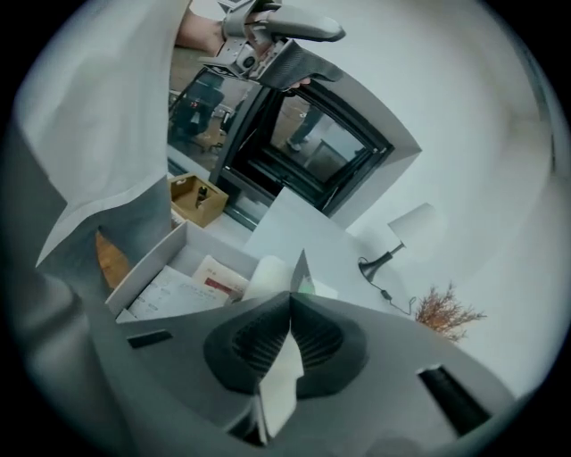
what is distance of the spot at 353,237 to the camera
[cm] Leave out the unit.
72.3
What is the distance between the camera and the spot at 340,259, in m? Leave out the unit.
0.458
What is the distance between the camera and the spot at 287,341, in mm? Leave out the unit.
111
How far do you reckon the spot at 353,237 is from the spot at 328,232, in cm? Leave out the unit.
26.2
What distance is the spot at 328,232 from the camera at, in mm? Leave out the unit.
563
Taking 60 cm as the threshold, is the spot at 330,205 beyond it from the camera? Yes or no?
yes
